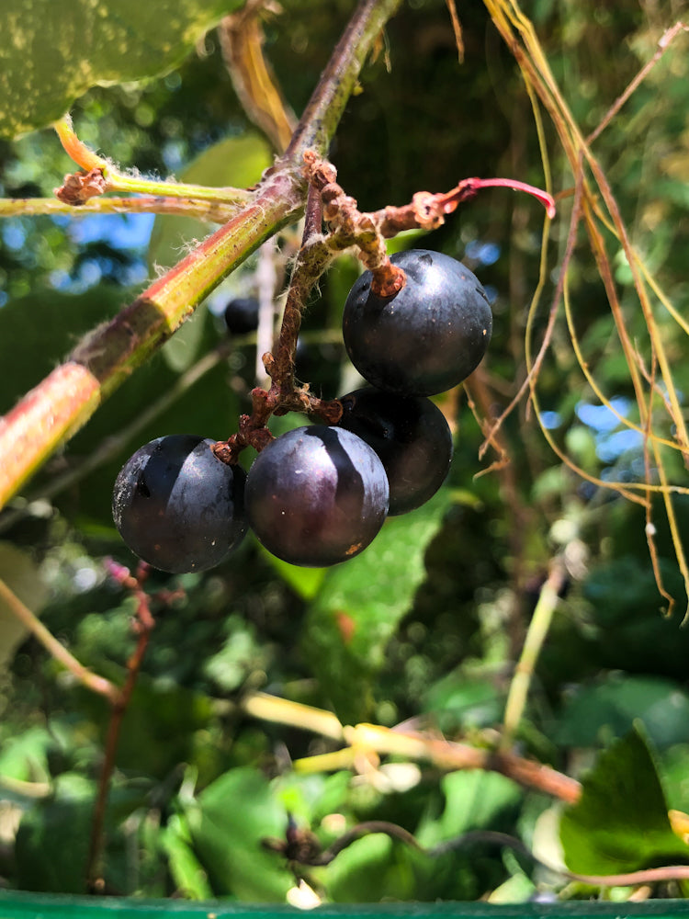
As for the dark purple grape @ (418, 326) and the green vine stem @ (404, 747), the farther away is the green vine stem.
Going straight from the green vine stem @ (404, 747) to the thin twig @ (117, 716) covers 77mm.
In the depth comparison of the grape stem @ (315, 267) and the thin twig @ (117, 716), the closer one is the grape stem.
Relative to the camera, the grape cluster sits at a depth of 96mm.
Relative to the camera, the spot at (355, 674) sits at a depth of 173mm.
The camera is separated from the spot at (129, 494) by 104mm.
